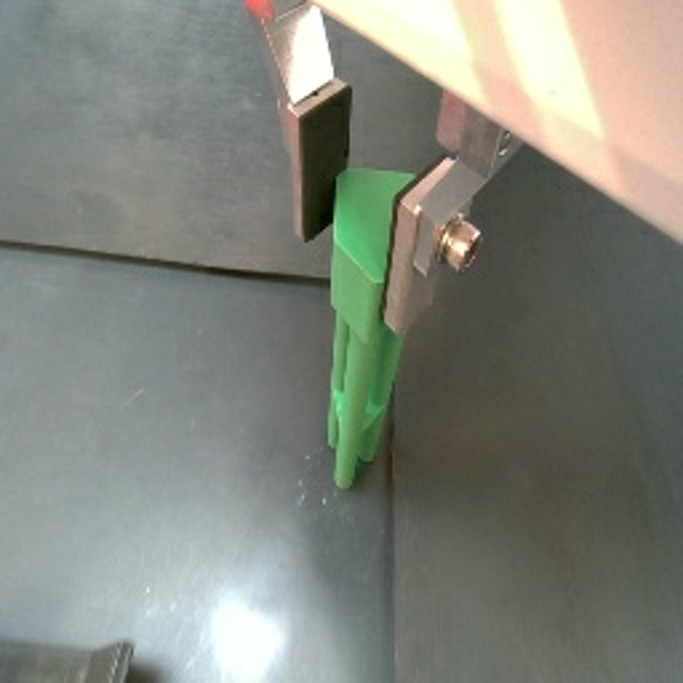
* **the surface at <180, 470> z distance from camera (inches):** 10.1
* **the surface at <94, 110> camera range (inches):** 12.5
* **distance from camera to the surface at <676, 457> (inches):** 6.0
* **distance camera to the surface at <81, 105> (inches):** 12.6
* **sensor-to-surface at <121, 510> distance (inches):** 9.6
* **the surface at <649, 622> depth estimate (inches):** 5.6
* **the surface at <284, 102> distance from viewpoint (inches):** 5.3
